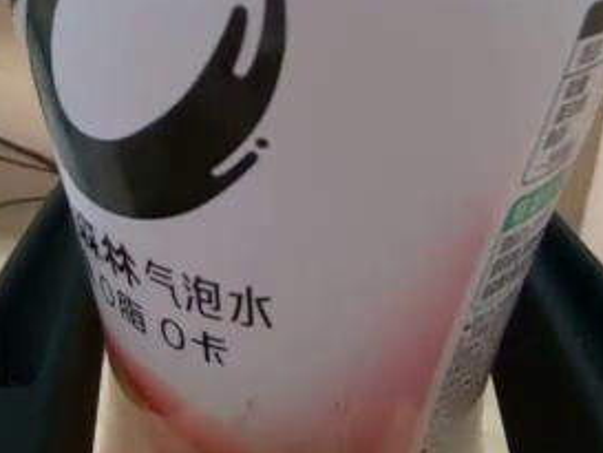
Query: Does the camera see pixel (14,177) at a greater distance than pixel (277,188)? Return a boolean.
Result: true
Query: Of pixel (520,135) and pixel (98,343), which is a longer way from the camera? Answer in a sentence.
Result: Pixel (98,343) is farther.
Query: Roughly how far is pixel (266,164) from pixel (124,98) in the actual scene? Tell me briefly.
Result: roughly 1.4 cm
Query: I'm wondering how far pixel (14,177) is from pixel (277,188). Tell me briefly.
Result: roughly 52.4 cm
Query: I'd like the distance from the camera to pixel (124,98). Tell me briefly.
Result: Maybe 6.1 cm.
